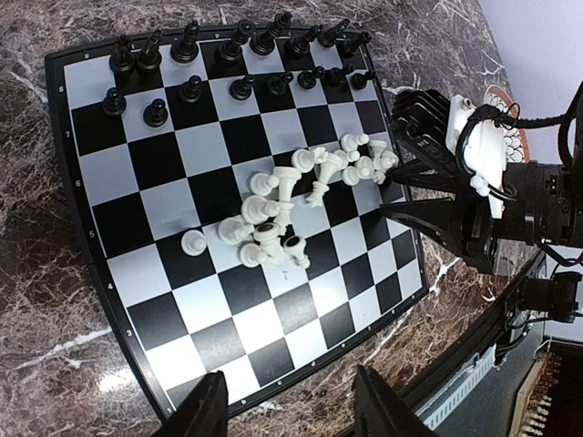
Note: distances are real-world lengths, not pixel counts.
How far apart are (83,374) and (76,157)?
14.5cm

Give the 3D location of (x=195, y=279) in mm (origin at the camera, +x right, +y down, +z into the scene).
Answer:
(-56, 38, 192)

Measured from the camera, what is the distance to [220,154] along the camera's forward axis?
0.661 feet

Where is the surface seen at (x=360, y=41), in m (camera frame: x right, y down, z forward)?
(0.068, -0.157, 0.240)

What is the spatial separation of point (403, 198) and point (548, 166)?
0.471 ft

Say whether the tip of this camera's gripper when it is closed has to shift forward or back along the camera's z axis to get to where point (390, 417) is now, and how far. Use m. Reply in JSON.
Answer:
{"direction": "back", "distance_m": 0.031}

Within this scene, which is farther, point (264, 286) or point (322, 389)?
point (322, 389)

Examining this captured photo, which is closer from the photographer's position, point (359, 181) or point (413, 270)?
point (359, 181)

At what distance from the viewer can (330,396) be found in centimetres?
26.0

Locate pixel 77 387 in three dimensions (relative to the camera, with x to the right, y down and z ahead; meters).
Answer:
(-0.143, 0.116, 0.163)

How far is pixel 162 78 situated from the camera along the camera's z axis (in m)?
0.18

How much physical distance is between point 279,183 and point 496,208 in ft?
0.46

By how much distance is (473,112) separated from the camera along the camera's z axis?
0.14 metres

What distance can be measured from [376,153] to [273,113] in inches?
3.99

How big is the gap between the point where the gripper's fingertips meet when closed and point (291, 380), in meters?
0.15

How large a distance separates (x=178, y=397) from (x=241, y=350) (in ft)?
0.19

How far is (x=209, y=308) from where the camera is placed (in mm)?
195

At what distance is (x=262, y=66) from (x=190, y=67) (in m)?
0.06

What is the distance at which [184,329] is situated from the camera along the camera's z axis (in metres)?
0.19

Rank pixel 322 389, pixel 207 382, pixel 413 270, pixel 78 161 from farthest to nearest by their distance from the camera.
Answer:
pixel 413 270, pixel 322 389, pixel 78 161, pixel 207 382

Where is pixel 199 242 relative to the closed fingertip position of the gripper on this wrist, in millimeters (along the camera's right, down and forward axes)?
(-49, -41, 80)

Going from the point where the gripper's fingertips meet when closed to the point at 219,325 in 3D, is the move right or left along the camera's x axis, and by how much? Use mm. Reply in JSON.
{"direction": "left", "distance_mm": 45}

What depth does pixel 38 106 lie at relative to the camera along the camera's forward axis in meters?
0.16

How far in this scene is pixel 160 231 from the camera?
0.18 metres

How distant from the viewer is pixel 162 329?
180 millimetres

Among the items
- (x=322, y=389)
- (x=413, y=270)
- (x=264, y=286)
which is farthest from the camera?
(x=413, y=270)

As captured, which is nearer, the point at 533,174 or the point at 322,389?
the point at 533,174
